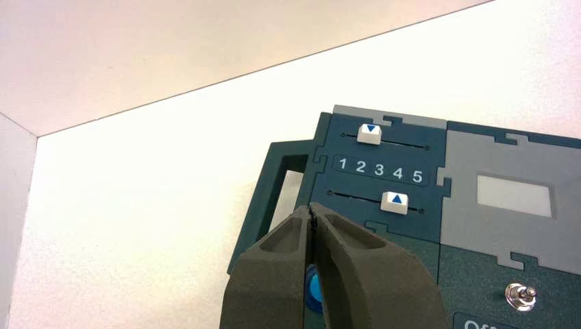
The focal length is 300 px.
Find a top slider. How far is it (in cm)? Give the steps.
Location: (370, 133)
Edges: (358, 132), (381, 136)
Apparent size = sqrt((381 - 358)**2 + (136 - 132)**2) = 23 px
Actual size ~ 1.9 cm
Distance = focal length * actual size / apparent size = 300 * 1.9 / 23 = 24.8 cm
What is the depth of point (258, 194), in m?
0.248
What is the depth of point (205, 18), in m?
0.355
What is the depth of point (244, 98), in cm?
42.0
